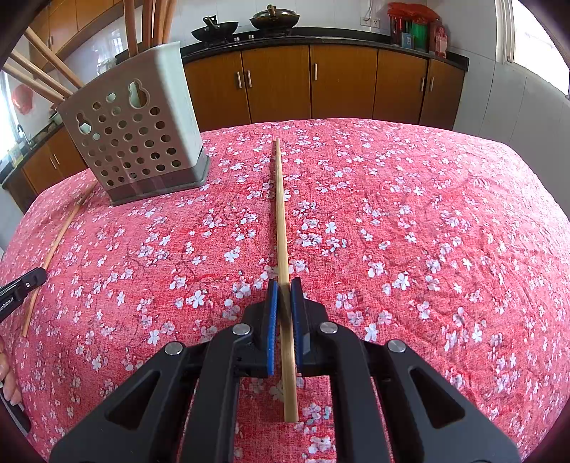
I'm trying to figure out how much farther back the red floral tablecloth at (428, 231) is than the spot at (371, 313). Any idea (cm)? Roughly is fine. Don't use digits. three centimetres
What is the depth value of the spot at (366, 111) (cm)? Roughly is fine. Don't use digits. one hundred seventeen centimetres
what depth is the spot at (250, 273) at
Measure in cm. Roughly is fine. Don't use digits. fourteen centimetres
